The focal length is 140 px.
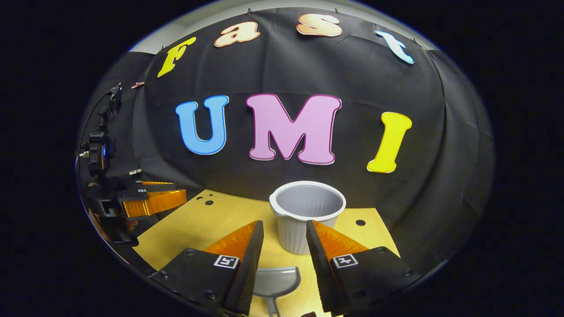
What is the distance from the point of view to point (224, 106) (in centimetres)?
50.5

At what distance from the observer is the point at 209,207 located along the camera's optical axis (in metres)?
0.601

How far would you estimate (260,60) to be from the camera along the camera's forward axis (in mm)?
380

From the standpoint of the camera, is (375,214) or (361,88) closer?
(361,88)

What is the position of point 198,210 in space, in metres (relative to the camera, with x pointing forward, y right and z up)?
(0.556, -0.411, -0.266)

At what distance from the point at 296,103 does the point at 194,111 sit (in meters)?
0.453

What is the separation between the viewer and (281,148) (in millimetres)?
556

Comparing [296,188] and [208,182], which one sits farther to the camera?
[208,182]

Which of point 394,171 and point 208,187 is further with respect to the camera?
point 208,187

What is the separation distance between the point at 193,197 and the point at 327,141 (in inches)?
30.02

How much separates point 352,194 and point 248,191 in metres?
0.512

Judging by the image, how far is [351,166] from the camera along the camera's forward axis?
0.534 m

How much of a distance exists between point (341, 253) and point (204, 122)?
668 millimetres

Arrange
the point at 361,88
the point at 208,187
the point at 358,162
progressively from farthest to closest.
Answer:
1. the point at 208,187
2. the point at 358,162
3. the point at 361,88

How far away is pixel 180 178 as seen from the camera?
686 millimetres

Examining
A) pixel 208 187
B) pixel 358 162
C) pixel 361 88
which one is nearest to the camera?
pixel 361 88

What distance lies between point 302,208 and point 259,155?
11.89 inches

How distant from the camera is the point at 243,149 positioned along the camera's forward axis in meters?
0.582

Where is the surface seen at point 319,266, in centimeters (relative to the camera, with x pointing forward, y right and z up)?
(7.1, 2.6, -8.4)

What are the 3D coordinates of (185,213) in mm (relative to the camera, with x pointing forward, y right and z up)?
(510, -462, -280)

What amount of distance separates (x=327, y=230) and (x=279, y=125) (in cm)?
46.2

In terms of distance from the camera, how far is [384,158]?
1.548 feet

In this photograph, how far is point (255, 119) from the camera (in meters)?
0.512
